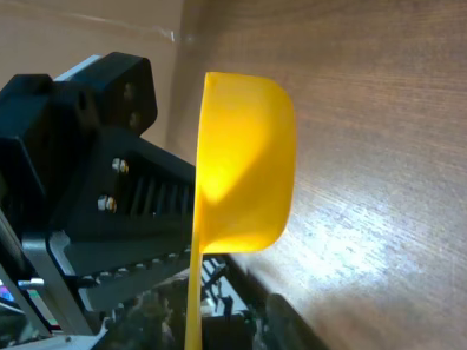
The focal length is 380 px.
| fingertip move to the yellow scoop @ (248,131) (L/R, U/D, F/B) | 1.0cm to the right; 3.3cm up; 3.9cm forward |
